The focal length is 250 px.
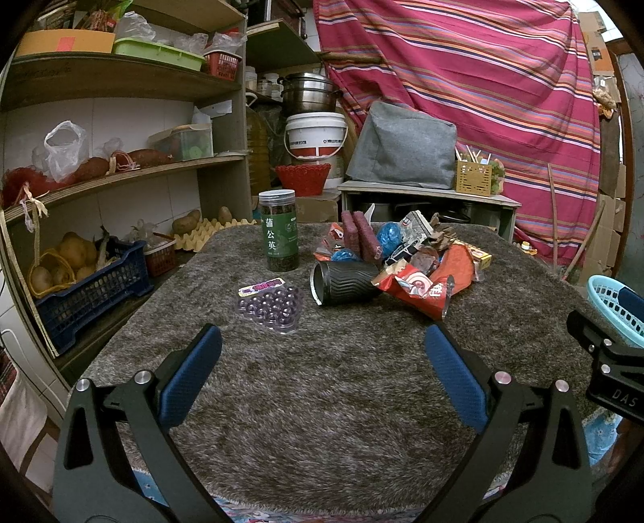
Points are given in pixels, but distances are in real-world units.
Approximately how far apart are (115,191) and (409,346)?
87.2 centimetres

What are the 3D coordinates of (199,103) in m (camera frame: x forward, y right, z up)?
(0.801, -0.510, 0.636)

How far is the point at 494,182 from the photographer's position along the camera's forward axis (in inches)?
35.43

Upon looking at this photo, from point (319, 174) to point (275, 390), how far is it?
0.877m

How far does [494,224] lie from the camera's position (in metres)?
0.866

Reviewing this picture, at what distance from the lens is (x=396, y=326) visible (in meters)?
0.263

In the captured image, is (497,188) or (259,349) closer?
(259,349)

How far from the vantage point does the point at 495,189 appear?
91.1 cm

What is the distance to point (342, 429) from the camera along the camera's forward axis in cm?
15.2

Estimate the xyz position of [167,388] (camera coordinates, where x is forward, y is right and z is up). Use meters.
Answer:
(0.061, -0.051, -0.043)

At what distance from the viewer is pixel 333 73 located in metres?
1.120

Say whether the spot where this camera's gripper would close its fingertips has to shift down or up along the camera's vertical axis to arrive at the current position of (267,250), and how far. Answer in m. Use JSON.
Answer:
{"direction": "up", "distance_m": 0.044}

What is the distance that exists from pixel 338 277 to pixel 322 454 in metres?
0.193

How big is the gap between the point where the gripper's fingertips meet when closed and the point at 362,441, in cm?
10.3

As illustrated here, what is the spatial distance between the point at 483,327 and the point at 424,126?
908 mm

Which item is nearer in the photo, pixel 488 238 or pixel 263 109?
pixel 488 238

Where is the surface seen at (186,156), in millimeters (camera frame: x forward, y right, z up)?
(663, -429, 317)

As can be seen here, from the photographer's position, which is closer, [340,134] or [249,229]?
[249,229]

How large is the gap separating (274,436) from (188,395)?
112mm

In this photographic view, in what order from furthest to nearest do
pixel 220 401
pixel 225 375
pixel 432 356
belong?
pixel 225 375
pixel 220 401
pixel 432 356

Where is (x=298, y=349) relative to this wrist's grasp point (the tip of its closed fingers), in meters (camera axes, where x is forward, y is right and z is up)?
(0.106, -0.023, -0.058)

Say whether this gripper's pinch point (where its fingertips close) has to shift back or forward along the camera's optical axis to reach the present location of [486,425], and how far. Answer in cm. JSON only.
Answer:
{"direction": "back", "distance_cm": 8.4}

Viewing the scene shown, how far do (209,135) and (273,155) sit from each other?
0.494 meters

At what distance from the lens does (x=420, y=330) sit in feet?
0.828

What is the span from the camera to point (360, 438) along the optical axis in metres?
0.143

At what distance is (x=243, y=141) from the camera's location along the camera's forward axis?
2.765 ft

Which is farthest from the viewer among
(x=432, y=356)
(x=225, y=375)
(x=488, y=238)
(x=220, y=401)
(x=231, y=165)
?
(x=231, y=165)
